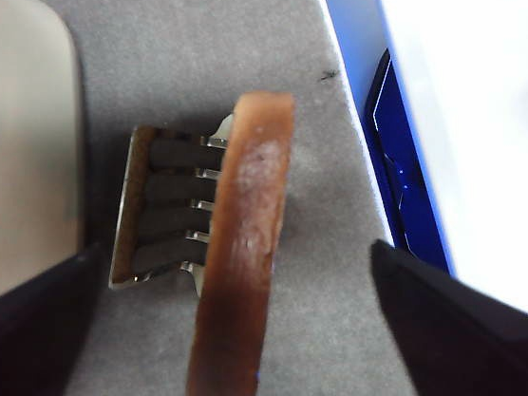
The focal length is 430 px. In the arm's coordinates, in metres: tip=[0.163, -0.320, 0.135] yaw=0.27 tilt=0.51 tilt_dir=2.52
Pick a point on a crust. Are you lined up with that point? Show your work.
Crust: at (244, 244)
Going straight down, the gripper lands at: (240, 272)
Error right in the picture ≈ 0.007 m
Error up in the picture ≈ 0.010 m
Picture right, in the arm's axes = (cos(yaw), sin(yaw)) = (cos(0.27), sin(0.27)) = (0.964, 0.267)
Picture up, in the arm's axes = (-sin(yaw), cos(yaw)) = (-0.267, 0.964)
Move = error right · picture right + error up · picture up = 0.007 · (0.964, 0.267) + 0.010 · (-0.267, 0.964) = (0.004, 0.012) m
Goal = tip + move = (0.163, -0.320) + (0.004, 0.012) = (0.167, -0.308) m
Distance to move = √(0.004² + 0.012²) = 0.013 m
Lined up (within 0.02 m)? 0.013 < 0.02, so yes
